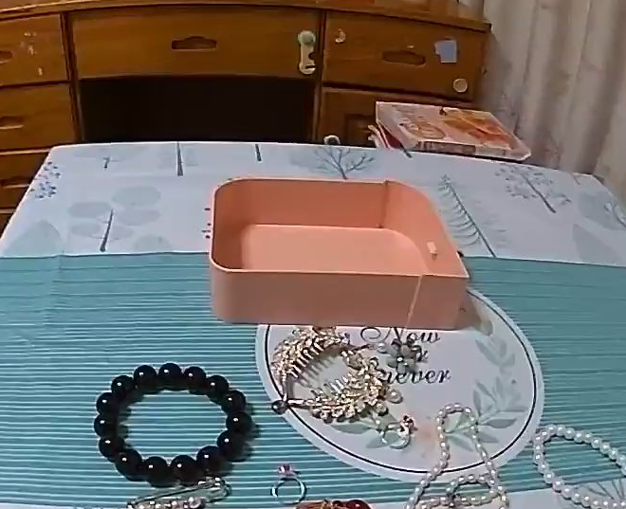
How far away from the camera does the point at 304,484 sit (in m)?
0.302

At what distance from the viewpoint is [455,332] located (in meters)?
0.420

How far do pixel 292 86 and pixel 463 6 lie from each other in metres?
0.451

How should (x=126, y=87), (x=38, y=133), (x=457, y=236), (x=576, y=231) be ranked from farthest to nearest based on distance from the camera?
(x=126, y=87), (x=38, y=133), (x=576, y=231), (x=457, y=236)

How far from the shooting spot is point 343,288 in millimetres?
392

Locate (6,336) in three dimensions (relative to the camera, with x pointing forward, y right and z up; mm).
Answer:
(367, -215, -53)

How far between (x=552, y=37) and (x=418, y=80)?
1.013 feet

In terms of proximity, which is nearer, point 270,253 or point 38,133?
point 270,253

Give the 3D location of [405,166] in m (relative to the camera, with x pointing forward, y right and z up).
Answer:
(0.631, 0.102, 0.098)

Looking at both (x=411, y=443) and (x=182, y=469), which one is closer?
(x=182, y=469)

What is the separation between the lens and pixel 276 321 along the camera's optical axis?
15.92 inches

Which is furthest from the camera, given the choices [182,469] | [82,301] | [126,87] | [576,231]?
[126,87]

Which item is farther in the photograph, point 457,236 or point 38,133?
point 38,133

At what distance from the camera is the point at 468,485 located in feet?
1.029

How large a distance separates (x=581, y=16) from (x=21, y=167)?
118.5 centimetres

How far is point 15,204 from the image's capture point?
1246 millimetres

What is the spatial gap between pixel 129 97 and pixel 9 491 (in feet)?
3.847

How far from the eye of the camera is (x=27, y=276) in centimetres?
42.2

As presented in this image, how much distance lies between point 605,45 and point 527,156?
0.859 ft

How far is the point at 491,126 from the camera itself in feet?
3.472

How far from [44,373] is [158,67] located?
0.905 metres

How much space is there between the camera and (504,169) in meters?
0.666

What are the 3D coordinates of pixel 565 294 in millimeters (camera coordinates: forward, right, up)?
(480, 223, -26)
